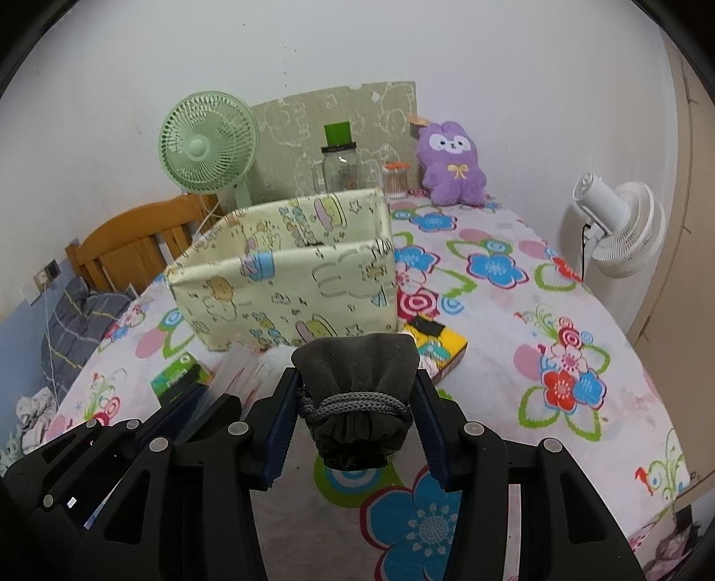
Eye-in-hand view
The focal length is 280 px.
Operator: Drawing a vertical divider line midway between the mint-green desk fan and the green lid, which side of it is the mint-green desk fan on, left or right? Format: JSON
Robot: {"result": "left"}
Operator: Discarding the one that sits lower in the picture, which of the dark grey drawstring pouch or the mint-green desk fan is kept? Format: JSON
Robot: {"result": "the mint-green desk fan"}
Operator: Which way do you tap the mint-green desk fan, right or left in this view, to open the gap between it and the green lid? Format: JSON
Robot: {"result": "left"}
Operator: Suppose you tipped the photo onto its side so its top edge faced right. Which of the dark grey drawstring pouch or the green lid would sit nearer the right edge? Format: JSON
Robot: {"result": "the green lid"}
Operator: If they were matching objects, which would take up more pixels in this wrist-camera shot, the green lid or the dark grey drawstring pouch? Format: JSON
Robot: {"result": "the dark grey drawstring pouch"}
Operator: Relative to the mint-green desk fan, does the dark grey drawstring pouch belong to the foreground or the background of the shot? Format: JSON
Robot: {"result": "the foreground"}
